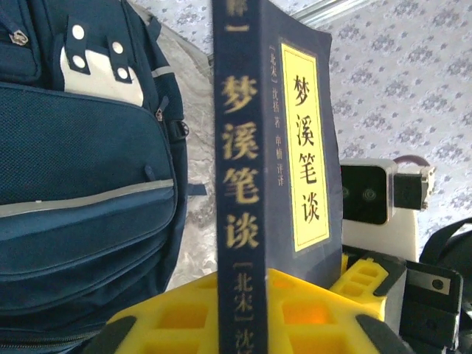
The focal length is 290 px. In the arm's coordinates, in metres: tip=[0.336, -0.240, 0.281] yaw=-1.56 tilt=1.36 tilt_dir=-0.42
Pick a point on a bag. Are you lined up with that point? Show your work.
Bag: pixel (94, 192)
Spot straight below the gripper: left of the picture
Offset right in the picture ≈ 0.053 m
Offset up in the picture ≈ 0.129 m
Picture right, in the arm's axes = (cos(yaw), sin(yaw)) = (cos(-1.56), sin(-1.56)) = (0.011, -1.000)
Picture up, in the arm's axes = (-sin(yaw), cos(yaw)) = (1.000, 0.011)
Move = offset right × picture right + offset up × picture up = 0.053 × (0.011, -1.000) + 0.129 × (1.000, 0.011) = (0.130, -0.052) m
Goal = tip + move = (0.336, -0.240) + (0.130, -0.052) = (0.466, -0.292) m
Length of the move = √(0.130² + (-0.052)²) = 0.140 m
Lined up (within 0.02 m)? 0.140 ≥ 0.02, so no
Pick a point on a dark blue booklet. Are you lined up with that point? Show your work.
Dark blue booklet: pixel (289, 138)
Spot straight below the gripper: left of the picture
Offset right in the picture ≈ -0.002 m
Offset up in the picture ≈ 0.055 m
Picture right, in the arm's axes = (cos(yaw), sin(yaw)) = (cos(-1.56), sin(-1.56)) = (0.011, -1.000)
Picture up, in the arm's axes = (-sin(yaw), cos(yaw)) = (1.000, 0.011)
Move = offset right × picture right + offset up × picture up = -0.002 × (0.011, -1.000) + 0.055 × (1.000, 0.011) = (0.055, 0.003) m
Goal = tip + move = (0.336, -0.240) + (0.055, 0.003) = (0.391, -0.237) m
Length of the move = √(0.055² + 0.003²) = 0.055 m
Lined up (within 0.02 m)? 0.055 ≥ 0.02, so no
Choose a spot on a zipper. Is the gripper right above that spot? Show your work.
Zipper: pixel (18, 38)
Spot straight below the gripper: left of the picture
Offset right in the picture ≈ -0.063 m (measured parallel to the ground, though from here the point appears right of the landing spot)
Offset up in the picture ≈ 0.233 m
Picture right, in the arm's axes = (cos(yaw), sin(yaw)) = (cos(-1.56), sin(-1.56)) = (0.011, -1.000)
Picture up, in the arm's axes = (-sin(yaw), cos(yaw)) = (1.000, 0.011)
Move = offset right × picture right + offset up × picture up = -0.063 × (0.011, -1.000) + 0.233 × (1.000, 0.011) = (0.232, 0.066) m
Goal = tip + move = (0.336, -0.240) + (0.232, 0.066) = (0.568, -0.174) m
Length of the move = √(0.232² + 0.066²) = 0.241 m
Lined up (within 0.02 m)? 0.241 ≥ 0.02, so no
